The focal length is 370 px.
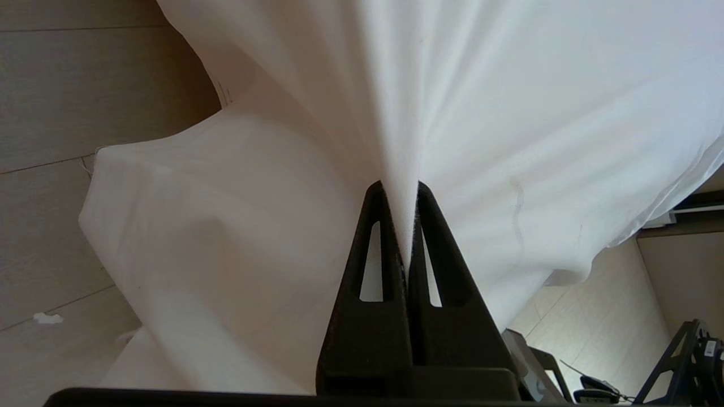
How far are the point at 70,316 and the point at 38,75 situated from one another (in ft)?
1.14

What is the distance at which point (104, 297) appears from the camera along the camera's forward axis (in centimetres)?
52.6

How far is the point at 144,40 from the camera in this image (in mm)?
619

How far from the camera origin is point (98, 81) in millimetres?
565

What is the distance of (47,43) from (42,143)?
0.15 meters

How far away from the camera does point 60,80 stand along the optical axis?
539 millimetres

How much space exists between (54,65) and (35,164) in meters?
0.15

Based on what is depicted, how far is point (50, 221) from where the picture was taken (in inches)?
19.94

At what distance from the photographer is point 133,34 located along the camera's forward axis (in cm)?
60.5

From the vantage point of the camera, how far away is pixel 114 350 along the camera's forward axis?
20.45 inches

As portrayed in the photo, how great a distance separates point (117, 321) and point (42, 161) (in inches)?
9.84

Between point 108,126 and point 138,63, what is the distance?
0.12m

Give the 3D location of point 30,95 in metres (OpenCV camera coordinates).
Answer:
(-0.470, -0.157, 0.516)

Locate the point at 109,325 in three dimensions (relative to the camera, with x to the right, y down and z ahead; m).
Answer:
(-0.363, 0.171, 0.521)

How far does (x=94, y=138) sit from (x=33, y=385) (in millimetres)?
344

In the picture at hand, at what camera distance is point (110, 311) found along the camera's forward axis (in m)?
0.53

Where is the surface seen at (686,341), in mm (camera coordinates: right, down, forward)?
(502, 209, 562)

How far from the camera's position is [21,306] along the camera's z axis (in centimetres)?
47.4
